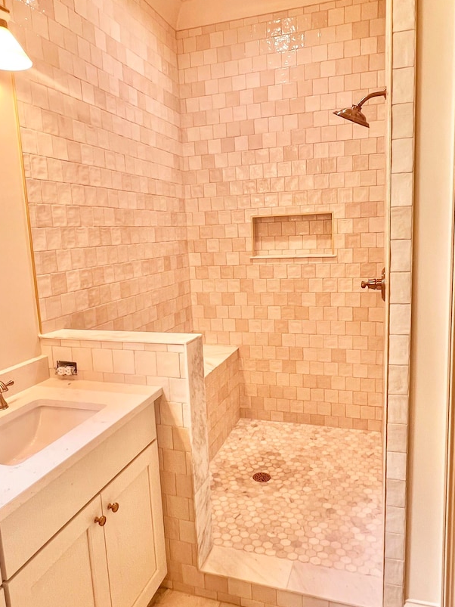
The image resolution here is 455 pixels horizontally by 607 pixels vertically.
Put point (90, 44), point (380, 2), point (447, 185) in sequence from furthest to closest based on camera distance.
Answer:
1. point (380, 2)
2. point (90, 44)
3. point (447, 185)

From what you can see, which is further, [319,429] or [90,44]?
[319,429]

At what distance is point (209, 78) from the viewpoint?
3081mm

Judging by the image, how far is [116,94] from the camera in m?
2.39

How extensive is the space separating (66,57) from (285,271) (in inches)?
74.1

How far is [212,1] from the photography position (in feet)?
9.69

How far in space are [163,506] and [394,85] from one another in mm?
1789

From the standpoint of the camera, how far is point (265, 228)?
3.20 metres

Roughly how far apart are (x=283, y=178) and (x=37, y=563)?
2631 millimetres

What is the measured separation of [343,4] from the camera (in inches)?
107

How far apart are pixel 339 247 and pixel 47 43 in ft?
6.75

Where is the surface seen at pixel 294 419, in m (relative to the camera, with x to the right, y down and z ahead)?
(0.51, 0.89, 3.29)

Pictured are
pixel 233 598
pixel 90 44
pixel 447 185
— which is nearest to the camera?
pixel 447 185

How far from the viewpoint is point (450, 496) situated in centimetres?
145

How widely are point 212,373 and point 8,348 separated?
4.49 ft

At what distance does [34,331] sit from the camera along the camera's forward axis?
182 cm

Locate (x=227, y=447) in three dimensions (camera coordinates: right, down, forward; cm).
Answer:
(0, 99, 296)

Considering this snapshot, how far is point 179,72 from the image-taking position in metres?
3.15

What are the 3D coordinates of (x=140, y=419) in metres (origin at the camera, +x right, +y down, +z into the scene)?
(-0.33, 0.44, 1.61)

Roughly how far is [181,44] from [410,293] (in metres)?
2.70

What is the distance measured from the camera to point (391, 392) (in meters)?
1.46

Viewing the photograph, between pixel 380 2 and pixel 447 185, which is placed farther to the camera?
pixel 380 2

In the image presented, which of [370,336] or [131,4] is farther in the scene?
[370,336]
